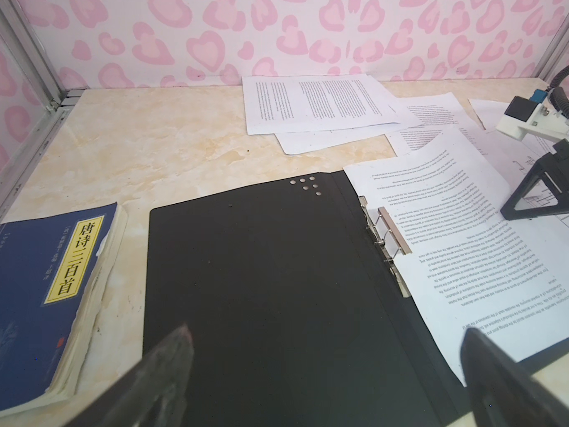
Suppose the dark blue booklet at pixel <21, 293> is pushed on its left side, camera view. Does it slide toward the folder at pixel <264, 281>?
yes
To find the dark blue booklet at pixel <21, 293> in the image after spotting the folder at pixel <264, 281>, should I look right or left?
left
